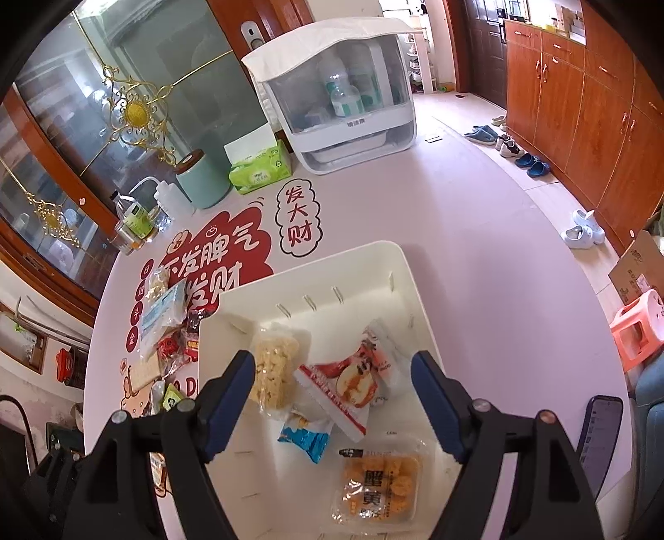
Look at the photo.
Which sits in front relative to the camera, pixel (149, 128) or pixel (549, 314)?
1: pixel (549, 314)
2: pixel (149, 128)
1
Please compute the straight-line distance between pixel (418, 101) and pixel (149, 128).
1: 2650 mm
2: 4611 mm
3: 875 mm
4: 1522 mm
1
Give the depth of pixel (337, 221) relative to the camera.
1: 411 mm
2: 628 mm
1
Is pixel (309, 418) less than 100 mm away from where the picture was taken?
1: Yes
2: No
2
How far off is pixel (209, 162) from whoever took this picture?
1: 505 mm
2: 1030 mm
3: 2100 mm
1
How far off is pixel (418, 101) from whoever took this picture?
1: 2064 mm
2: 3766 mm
1
